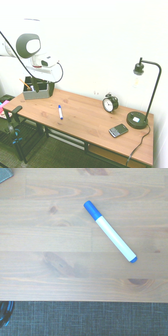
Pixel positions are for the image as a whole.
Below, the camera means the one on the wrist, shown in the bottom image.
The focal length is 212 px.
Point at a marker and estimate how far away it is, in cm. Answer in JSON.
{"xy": [111, 233], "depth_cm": 35.9}
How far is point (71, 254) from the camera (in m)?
0.372
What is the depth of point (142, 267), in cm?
37.0
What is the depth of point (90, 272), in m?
0.370
